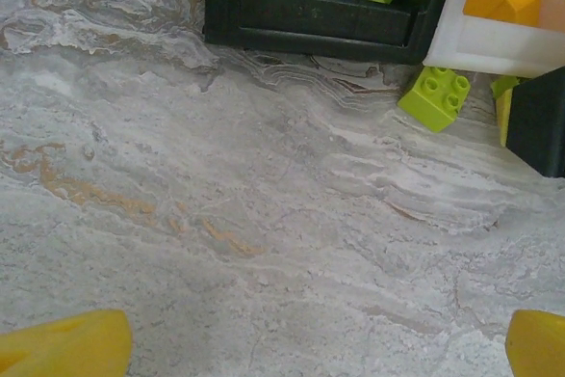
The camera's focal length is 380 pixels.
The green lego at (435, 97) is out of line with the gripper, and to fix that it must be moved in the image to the left.
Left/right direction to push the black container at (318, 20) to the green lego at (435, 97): right.
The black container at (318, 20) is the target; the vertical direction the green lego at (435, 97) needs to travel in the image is up.
